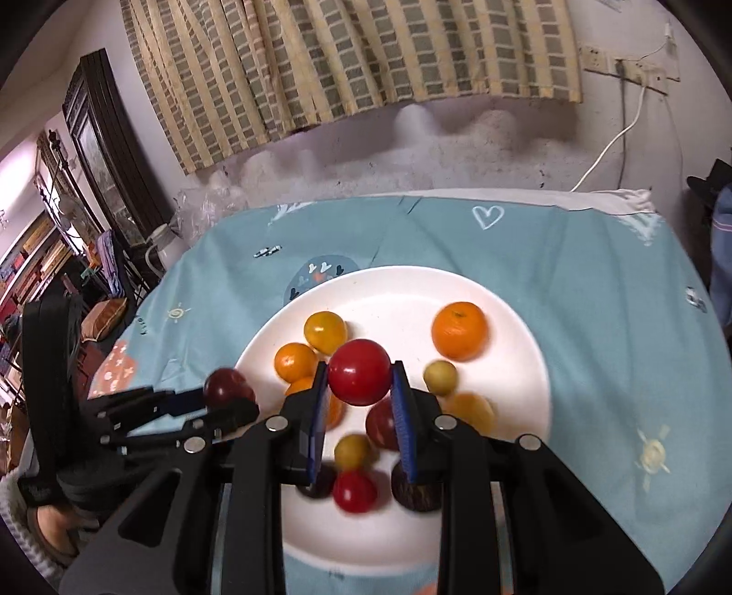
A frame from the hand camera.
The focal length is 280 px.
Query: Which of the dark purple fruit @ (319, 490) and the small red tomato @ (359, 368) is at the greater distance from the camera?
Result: dark purple fruit
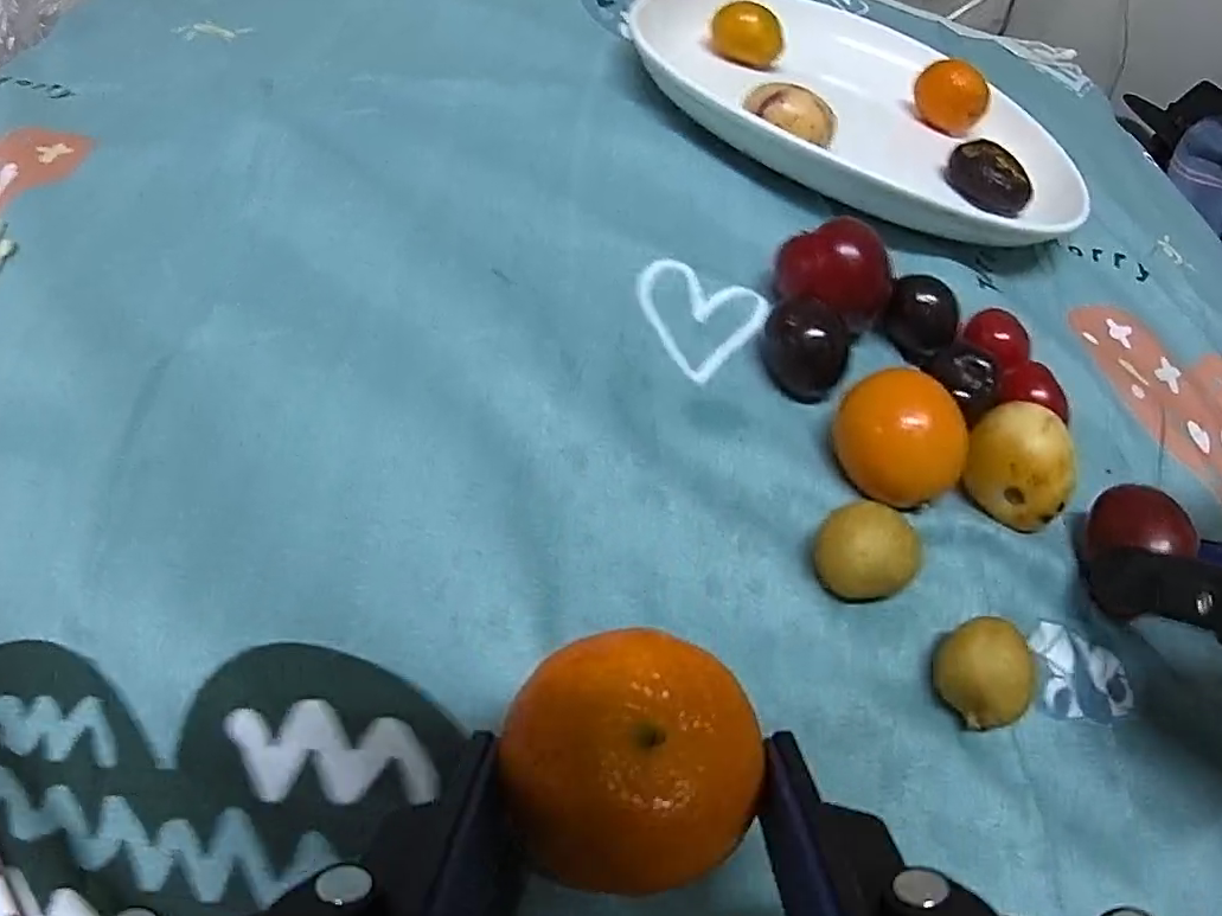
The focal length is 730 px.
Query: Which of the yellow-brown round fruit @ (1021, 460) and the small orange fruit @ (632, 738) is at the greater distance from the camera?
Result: yellow-brown round fruit
